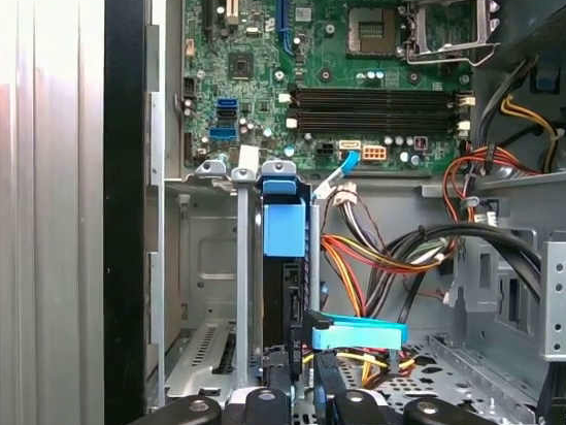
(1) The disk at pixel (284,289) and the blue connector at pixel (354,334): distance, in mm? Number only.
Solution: 49
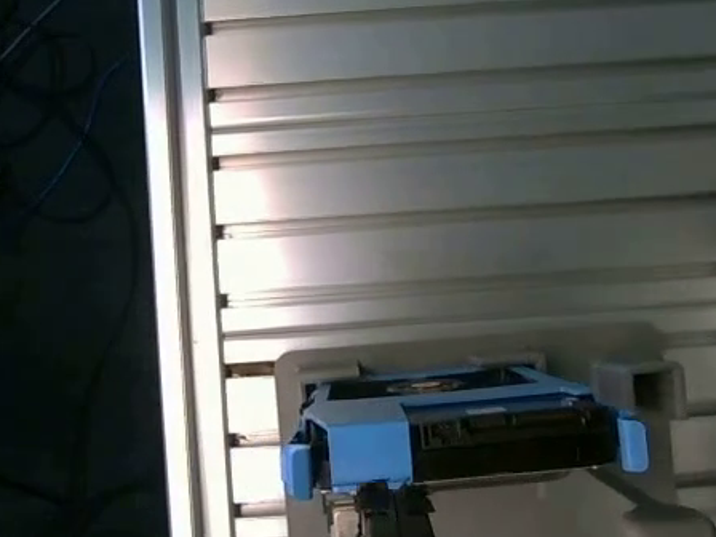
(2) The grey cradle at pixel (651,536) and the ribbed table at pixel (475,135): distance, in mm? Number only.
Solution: 229
